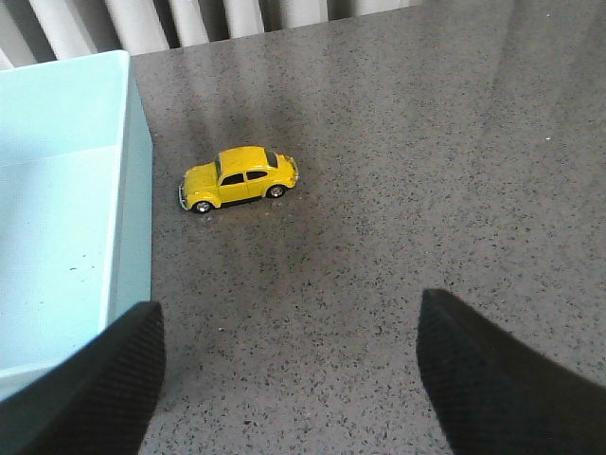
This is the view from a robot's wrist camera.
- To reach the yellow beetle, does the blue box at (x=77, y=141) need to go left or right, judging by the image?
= right
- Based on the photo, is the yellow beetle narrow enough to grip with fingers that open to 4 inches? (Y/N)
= Y.
